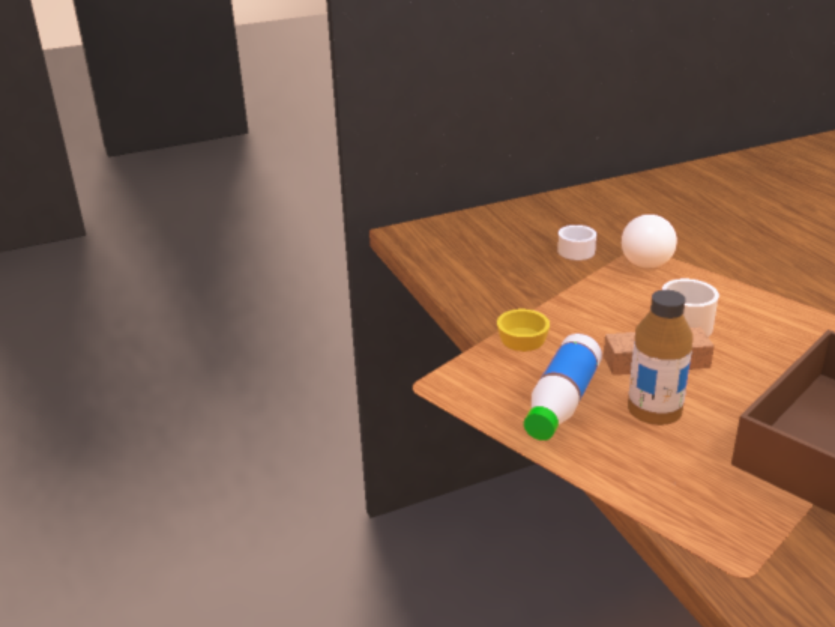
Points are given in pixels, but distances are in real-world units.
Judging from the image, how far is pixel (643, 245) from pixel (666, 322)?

0.291 metres.

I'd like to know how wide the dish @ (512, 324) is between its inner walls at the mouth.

0.049 metres.

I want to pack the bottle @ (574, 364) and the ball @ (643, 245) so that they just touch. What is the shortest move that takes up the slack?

0.221 metres.

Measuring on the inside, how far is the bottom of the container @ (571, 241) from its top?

0.023 metres.

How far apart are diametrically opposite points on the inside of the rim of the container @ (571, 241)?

0.040 metres.

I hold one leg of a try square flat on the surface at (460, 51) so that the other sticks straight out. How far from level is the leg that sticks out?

0°.

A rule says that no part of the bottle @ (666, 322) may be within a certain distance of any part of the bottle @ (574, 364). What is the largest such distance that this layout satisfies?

0.038 metres.

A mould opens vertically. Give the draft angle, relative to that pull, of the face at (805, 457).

0°.

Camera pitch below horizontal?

31°.

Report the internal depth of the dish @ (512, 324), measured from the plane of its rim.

0.019 metres.

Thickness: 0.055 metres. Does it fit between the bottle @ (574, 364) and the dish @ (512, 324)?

No.

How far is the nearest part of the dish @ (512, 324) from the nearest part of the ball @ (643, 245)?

0.178 metres.

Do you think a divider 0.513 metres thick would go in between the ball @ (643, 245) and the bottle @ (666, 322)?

No.

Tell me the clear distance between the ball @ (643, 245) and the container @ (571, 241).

0.036 metres.

